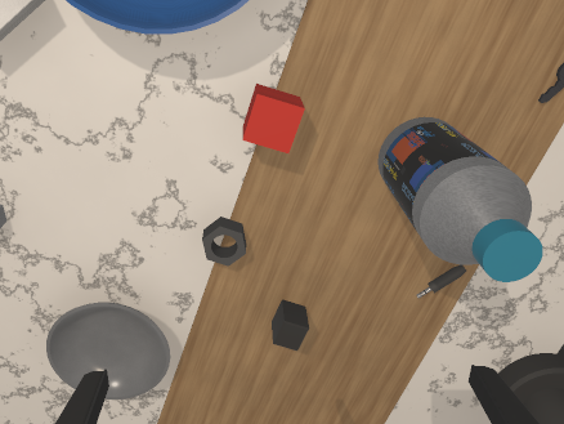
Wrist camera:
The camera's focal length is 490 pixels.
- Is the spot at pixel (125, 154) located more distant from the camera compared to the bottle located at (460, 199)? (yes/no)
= Yes.
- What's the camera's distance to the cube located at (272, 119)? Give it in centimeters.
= 33.0
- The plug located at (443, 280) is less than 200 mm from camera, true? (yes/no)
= No.
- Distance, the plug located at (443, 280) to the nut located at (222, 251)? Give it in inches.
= 7.4
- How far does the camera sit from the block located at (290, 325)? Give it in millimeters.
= 411
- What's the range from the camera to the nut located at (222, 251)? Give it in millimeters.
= 403
